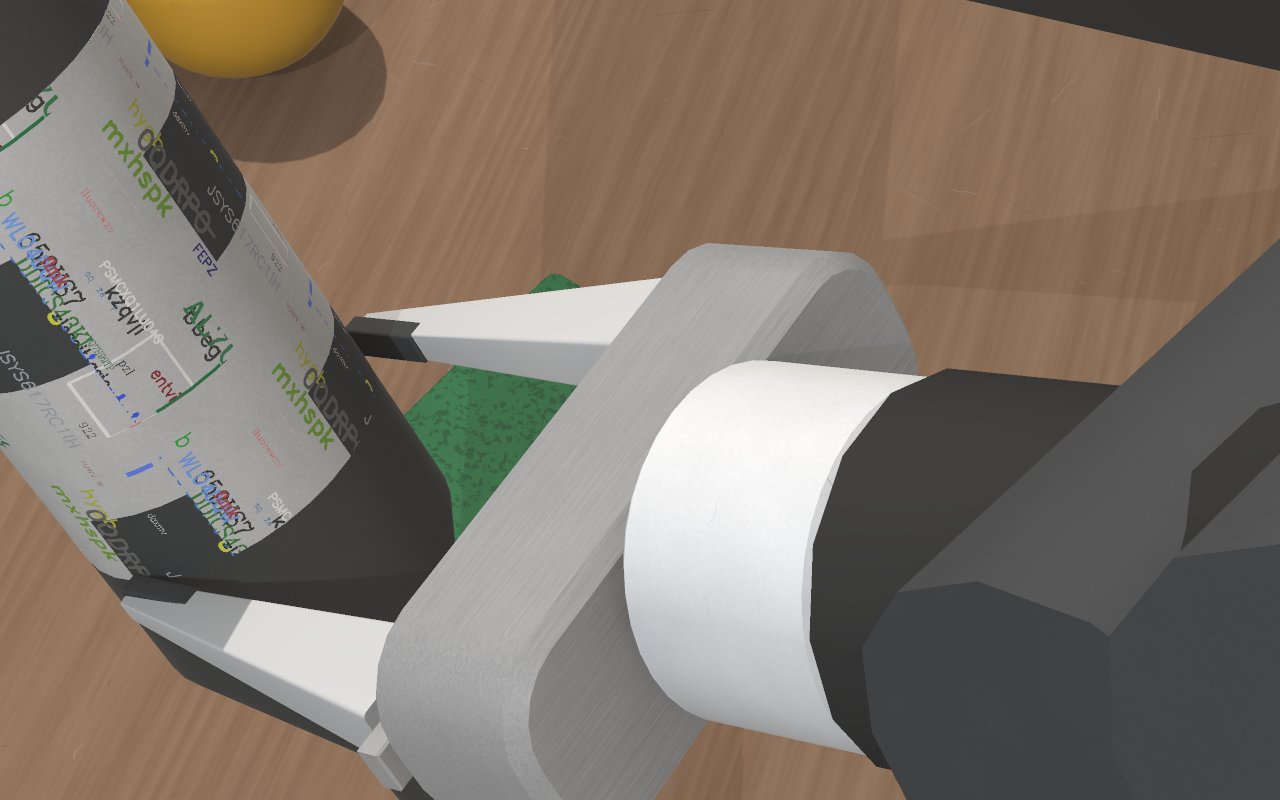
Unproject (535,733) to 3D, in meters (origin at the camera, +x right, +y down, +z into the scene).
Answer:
(-0.018, 0.058, 0.489)

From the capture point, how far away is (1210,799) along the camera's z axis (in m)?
0.326

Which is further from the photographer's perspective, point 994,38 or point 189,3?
point 994,38

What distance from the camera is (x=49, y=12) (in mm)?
539

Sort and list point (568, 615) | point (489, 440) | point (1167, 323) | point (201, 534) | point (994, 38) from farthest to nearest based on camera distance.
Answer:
1. point (994, 38)
2. point (1167, 323)
3. point (489, 440)
4. point (201, 534)
5. point (568, 615)

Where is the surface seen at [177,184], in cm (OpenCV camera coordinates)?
(-9.3, -4.4, 56.5)

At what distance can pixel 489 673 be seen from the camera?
0.491 metres

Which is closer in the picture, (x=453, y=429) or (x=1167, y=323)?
(x=453, y=429)

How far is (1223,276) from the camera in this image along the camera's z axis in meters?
0.931

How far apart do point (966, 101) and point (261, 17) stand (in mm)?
246

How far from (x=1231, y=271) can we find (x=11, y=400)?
48.7cm

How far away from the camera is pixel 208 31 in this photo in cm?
93.3

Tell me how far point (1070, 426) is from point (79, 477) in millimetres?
230

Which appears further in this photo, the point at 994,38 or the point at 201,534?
the point at 994,38

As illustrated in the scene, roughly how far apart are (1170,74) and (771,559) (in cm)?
56.0

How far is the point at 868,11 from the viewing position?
3.302 feet

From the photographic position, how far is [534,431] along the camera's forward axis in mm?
840

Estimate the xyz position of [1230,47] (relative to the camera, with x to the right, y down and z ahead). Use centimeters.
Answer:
(45.4, -27.1, 215.0)

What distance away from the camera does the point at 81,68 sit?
54.5cm

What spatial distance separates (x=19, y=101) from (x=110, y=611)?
0.329 meters

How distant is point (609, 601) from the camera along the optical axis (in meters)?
0.500

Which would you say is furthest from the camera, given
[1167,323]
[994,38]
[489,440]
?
[994,38]
